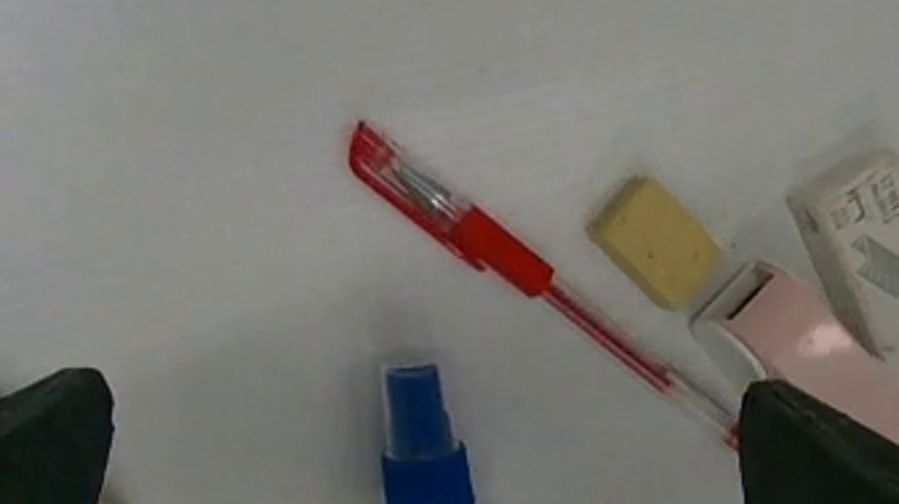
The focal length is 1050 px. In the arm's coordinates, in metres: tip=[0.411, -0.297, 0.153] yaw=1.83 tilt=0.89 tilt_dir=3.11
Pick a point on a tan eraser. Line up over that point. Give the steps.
Tan eraser: pixel (654, 241)
Where the gripper would land: (271, 320)
Offset right in the image ~ 0.100 m
Offset up in the image ~ 0.021 m
Image right, in the arm's axes = (cos(yaw), sin(yaw)) = (cos(1.83), sin(1.83)) = (-0.256, 0.967)
Image up, in the arm's axes = (-sin(yaw), cos(yaw)) = (-0.967, -0.256)
Move = offset right * image right + offset up * image up = 0.100 * (-0.256, 0.967) + 0.021 * (-0.967, -0.256) = (-0.046, 0.091) m
Goal = tip + move = (0.411, -0.297) + (-0.046, 0.091) = (0.365, -0.206) m
Length of the move = sqrt((-0.046)**2 + 0.091**2) = 0.102 m
Already lined up (within 0.02 m)? 0.102 >= 0.02, so no
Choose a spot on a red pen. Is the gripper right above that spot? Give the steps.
Red pen: pixel (534, 278)
Where the gripper would land: (271, 320)
Offset right in the image ~ 0.068 m
Offset up in the image ~ 0.011 m
Image right, in the arm's axes = (cos(yaw), sin(yaw)) = (cos(1.83), sin(1.83)) = (-0.256, 0.967)
Image up, in the arm's axes = (-sin(yaw), cos(yaw)) = (-0.967, -0.256)
Move = offset right * image right + offset up * image up = 0.068 * (-0.256, 0.967) + 0.011 * (-0.967, -0.256) = (-0.028, 0.063) m
Goal = tip + move = (0.411, -0.297) + (-0.028, 0.063) = (0.383, -0.234) m
Length of the move = sqrt((-0.028)**2 + 0.063**2) = 0.069 m
Lined up (within 0.02 m)? 0.069 >= 0.02, so no
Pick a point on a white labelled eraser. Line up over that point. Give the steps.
White labelled eraser: pixel (876, 244)
Where the gripper would land: (271, 320)
Offset right in the image ~ 0.169 m
Offset up in the image ~ 0.020 m
Image right, in the arm's axes = (cos(yaw), sin(yaw)) = (cos(1.83), sin(1.83)) = (-0.256, 0.967)
Image up, in the arm's axes = (-sin(yaw), cos(yaw)) = (-0.967, -0.256)
Move = offset right * image right + offset up * image up = 0.169 * (-0.256, 0.967) + 0.020 * (-0.967, -0.256) = (-0.063, 0.158) m
Goal = tip + move = (0.411, -0.297) + (-0.063, 0.158) = (0.348, -0.139) m
Length of the move = sqrt((-0.063)**2 + 0.158**2) = 0.170 m
Already lined up (within 0.02 m)? 0.170 >= 0.02, so no
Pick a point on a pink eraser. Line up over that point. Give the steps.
Pink eraser: pixel (822, 366)
Where the gripper would land: (271, 320)
Offset right in the image ~ 0.140 m
Offset up in the image ~ -0.012 m
Image right, in the arm's axes = (cos(yaw), sin(yaw)) = (cos(1.83), sin(1.83)) = (-0.256, 0.967)
Image up, in the arm's axes = (-sin(yaw), cos(yaw)) = (-0.967, -0.256)
Move = offset right * image right + offset up * image up = 0.140 * (-0.256, 0.967) + (-0.012) * (-0.967, -0.256) = (-0.024, 0.138) m
Goal = tip + move = (0.411, -0.297) + (-0.024, 0.138) = (0.387, -0.159) m
Length of the move = sqrt((-0.024)**2 + 0.138**2) = 0.140 m
Already lined up (within 0.02 m)? 0.140 >= 0.02, so no
